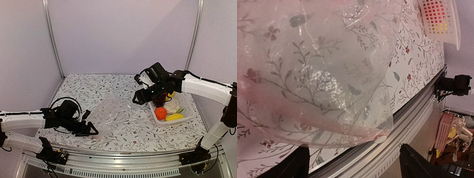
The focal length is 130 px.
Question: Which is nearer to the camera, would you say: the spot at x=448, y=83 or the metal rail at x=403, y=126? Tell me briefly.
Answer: Going with the metal rail at x=403, y=126.

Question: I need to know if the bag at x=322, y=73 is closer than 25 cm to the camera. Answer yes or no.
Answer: yes

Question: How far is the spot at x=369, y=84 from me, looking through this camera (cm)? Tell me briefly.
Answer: About 18.8 cm from the camera.

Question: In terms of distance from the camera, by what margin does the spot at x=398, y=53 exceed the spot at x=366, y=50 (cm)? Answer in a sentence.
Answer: I'd say 5.6 cm.

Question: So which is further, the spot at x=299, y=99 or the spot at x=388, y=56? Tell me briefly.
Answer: The spot at x=388, y=56, by depth.

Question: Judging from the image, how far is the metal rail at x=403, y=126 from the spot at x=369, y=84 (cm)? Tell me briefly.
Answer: approx 17.5 cm

